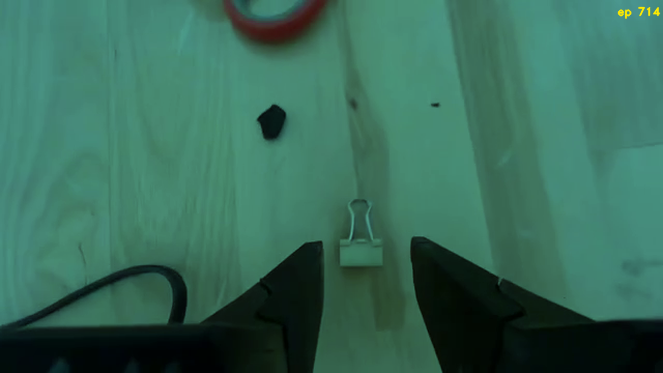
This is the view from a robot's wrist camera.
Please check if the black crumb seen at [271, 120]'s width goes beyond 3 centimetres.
no

